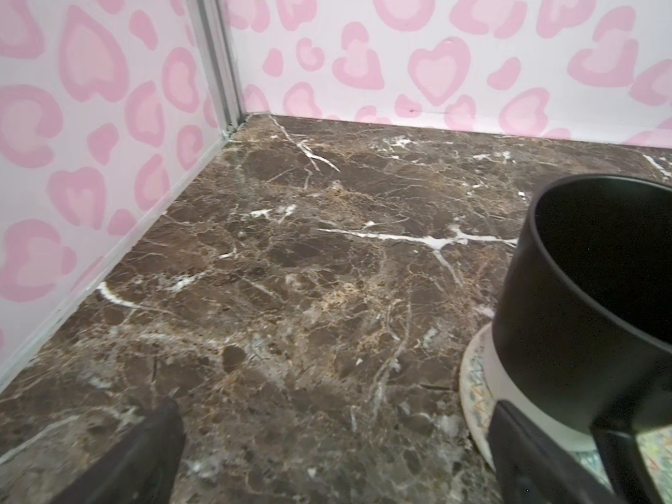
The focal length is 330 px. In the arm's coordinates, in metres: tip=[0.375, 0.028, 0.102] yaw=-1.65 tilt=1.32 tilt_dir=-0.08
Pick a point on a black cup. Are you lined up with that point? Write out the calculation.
Black cup: pixel (634, 294)
Spot straight below the gripper: (337, 499)
Gap right in the picture ≈ 0.148 m
Gap up in the picture ≈ 0.063 m
Picture right, in the arm's axes = (cos(yaw), sin(yaw)) = (cos(-1.65), sin(-1.65)) = (-0.079, -0.997)
Picture up, in the arm's axes = (-sin(yaw), cos(yaw)) = (0.997, -0.079)
Move = gap right * picture right + gap up * picture up = 0.148 * (-0.079, -0.997) + 0.063 * (0.997, -0.079) = (0.051, -0.153) m
Target = tip + move = (0.375, 0.028) + (0.051, -0.153) = (0.426, -0.125) m
Distance to move = sqrt(0.051^2 + (-0.153)^2) = 0.161 m
Lined up (within 0.02 m)? 0.161 >= 0.02, so no
